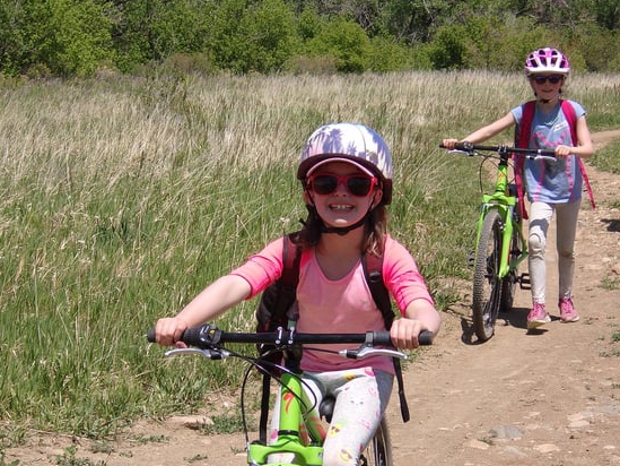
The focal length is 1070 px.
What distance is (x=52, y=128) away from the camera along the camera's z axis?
35.5ft

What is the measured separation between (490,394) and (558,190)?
189cm

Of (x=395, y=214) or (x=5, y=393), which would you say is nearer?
(x=5, y=393)

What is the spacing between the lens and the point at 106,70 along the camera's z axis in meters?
28.6

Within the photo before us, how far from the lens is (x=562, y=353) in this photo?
6954mm

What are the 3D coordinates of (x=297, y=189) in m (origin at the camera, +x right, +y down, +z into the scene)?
(-0.11, -0.37, 9.10)

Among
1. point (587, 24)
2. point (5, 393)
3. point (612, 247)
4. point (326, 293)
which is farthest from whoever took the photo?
point (587, 24)

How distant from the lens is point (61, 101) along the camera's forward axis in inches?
538

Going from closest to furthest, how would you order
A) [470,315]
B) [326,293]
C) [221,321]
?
[326,293] → [221,321] → [470,315]

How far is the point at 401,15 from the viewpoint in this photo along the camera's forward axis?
55694 millimetres

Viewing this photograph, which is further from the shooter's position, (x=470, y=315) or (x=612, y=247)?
(x=612, y=247)

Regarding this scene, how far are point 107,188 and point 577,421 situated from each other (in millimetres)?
4020

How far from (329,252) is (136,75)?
830 inches

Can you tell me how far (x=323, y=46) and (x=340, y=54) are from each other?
1.14m

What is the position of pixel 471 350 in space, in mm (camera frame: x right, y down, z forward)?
(1095, 793, 7274)

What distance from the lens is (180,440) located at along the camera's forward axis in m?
5.20

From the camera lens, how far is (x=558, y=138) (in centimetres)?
745

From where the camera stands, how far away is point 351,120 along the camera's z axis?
528 inches

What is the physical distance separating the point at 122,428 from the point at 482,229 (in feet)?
10.2

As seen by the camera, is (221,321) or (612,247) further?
(612,247)

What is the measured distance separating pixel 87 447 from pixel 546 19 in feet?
193

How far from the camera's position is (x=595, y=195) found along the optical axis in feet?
40.3

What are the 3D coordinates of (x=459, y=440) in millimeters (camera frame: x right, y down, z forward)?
(745, 1035, 5350)
